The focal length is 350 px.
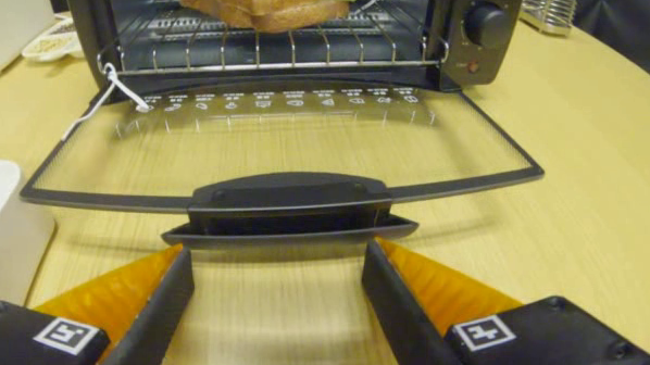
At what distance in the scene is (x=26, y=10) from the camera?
28.2 cm

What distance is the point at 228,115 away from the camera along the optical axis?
0.25 metres

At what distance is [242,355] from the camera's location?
0.13 m

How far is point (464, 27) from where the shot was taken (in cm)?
22.2

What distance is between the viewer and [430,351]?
81 mm

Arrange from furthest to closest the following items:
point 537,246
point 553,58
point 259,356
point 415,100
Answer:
point 553,58, point 415,100, point 537,246, point 259,356

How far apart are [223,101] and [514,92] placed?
0.893ft

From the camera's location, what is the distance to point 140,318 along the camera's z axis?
0.09 m

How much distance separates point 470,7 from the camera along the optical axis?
20.9 cm

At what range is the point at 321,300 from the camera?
15.1 centimetres

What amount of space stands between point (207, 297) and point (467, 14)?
0.859 ft

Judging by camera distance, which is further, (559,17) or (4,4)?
(559,17)

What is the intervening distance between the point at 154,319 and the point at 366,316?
0.09 metres

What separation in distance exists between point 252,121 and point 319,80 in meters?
0.06

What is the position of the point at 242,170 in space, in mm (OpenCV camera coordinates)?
(-49, -8, 206)

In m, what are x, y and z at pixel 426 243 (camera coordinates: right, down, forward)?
(0.053, 0.039, 0.176)

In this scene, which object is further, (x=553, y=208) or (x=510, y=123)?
(x=510, y=123)
